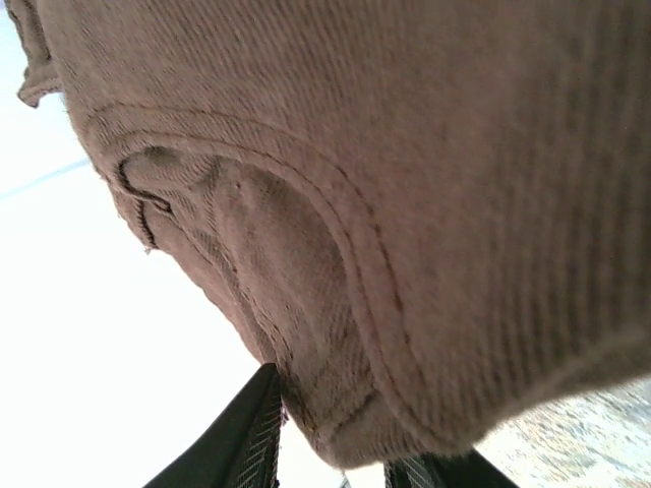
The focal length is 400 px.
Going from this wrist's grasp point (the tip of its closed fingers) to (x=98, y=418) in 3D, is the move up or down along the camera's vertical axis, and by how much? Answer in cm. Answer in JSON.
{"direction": "down", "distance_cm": 6.3}

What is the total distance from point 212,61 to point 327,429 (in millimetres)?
76

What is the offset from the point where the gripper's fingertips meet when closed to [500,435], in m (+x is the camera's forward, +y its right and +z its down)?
(0.017, 0.049, 0.020)

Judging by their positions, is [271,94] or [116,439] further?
[116,439]

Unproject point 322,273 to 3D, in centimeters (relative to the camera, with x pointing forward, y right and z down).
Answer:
(7.6, 0.0, 0.5)

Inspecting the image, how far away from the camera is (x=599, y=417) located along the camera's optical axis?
0.272ft

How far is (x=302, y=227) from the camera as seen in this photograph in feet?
0.250

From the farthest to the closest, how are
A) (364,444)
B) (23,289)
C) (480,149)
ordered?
(23,289) > (364,444) > (480,149)

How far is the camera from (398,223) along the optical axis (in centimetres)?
6.2

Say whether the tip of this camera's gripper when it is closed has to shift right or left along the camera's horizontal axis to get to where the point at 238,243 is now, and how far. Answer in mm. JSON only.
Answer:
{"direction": "left", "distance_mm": 21}

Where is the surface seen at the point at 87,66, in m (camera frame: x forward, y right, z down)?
(0.091, -0.055, -0.042)

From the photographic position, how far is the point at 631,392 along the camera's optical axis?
7.4cm

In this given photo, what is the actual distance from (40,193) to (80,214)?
1.9cm

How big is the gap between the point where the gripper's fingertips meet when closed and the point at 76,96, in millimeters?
95

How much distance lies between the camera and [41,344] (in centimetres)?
20.0

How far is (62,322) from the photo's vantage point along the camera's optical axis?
20.4 cm

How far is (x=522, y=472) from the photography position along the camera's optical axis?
11.4 cm

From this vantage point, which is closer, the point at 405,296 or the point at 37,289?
the point at 405,296

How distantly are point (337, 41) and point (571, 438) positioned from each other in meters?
0.100

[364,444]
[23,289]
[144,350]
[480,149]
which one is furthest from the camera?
[144,350]

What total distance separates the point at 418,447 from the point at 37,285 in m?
0.208

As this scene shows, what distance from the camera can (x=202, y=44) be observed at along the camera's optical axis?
0.070 metres

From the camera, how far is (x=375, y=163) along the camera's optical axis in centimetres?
6.2

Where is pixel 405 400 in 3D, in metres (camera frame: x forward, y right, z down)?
(0.064, 0.013, 0.025)

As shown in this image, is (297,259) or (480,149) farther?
(297,259)
